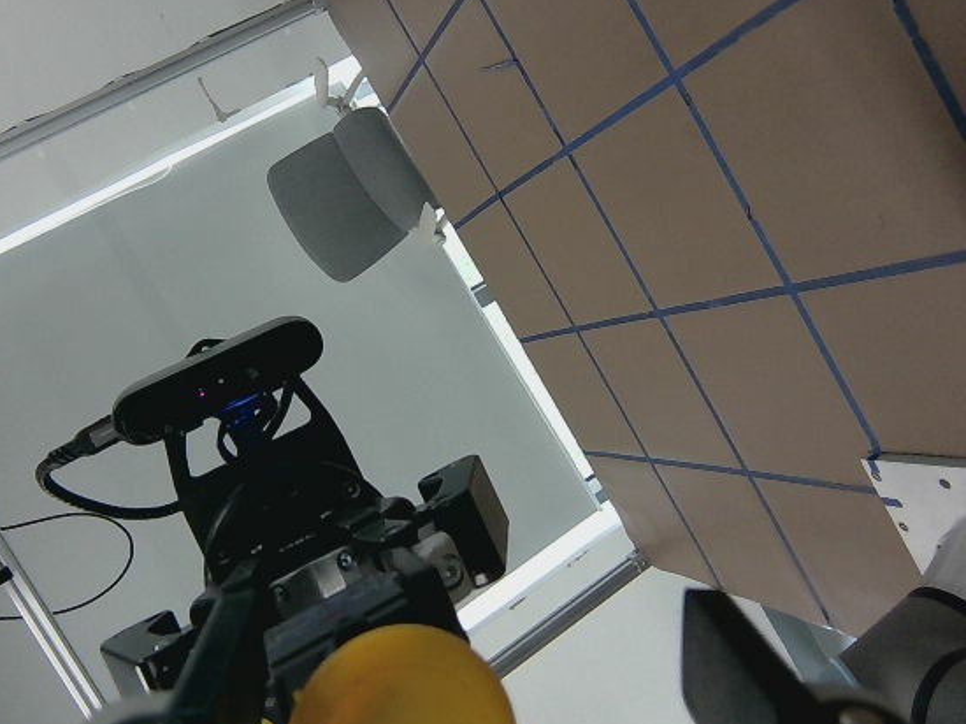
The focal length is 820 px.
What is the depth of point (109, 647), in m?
0.27
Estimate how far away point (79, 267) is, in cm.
253.3
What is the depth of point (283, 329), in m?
0.34
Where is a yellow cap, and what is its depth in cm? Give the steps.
Position in the image: (406, 687)
Opposite edges: (306, 687), (501, 687)
Size in the image = 501 - 306 = 195 px
Actual size: about 3.7 cm
Distance from the camera = focal length * actual size / size in the image = 820 * 3.7 / 195 = 15.6 cm
